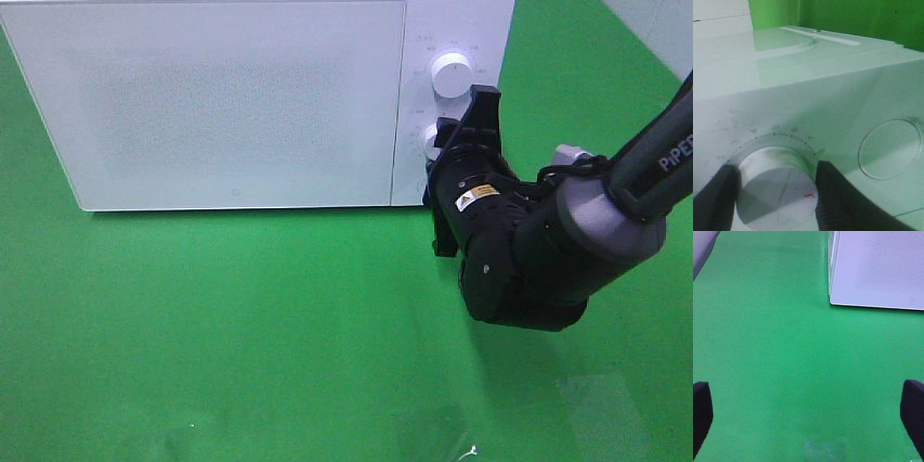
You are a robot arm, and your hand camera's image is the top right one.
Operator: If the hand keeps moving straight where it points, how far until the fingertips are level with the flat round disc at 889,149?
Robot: Estimated 0.016 metres.
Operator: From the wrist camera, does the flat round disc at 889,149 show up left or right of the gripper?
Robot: Right for the flat round disc at 889,149.
